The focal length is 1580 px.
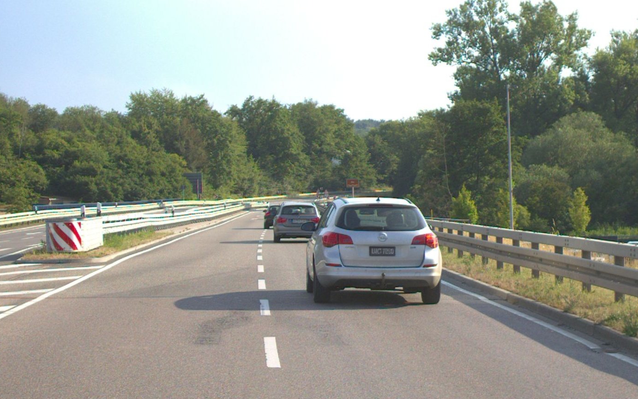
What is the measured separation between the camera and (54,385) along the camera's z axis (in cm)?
1269

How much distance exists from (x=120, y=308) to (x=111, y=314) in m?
0.91

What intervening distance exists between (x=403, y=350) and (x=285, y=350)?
1.19 m

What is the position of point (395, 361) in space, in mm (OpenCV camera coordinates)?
(712, 1496, 14712)

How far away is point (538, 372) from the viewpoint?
13.8 meters

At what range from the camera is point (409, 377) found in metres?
13.4

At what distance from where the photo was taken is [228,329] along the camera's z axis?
1801 centimetres

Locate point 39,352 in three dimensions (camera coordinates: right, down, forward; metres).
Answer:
(-2.70, 1.47, 15.28)

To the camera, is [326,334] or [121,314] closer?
[326,334]

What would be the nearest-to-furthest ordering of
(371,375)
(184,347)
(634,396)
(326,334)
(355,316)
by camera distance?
(634,396), (371,375), (184,347), (326,334), (355,316)

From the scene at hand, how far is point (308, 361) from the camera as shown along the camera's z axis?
14632 mm

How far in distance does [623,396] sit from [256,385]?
2946mm

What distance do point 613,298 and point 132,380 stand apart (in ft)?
30.7

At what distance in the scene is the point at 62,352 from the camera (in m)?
15.4

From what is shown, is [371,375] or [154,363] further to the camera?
[154,363]

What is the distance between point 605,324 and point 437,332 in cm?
187

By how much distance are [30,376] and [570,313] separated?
8.28m

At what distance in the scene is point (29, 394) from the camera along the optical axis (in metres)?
12.1

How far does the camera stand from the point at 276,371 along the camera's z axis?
13.7 m

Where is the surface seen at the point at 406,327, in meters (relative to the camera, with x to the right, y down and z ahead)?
(1.02, 1.49, 18.54)

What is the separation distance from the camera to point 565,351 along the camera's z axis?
16.0 m

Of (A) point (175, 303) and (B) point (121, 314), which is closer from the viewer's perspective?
(B) point (121, 314)

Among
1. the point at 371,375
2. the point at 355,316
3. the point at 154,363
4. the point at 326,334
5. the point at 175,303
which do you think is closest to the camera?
the point at 371,375
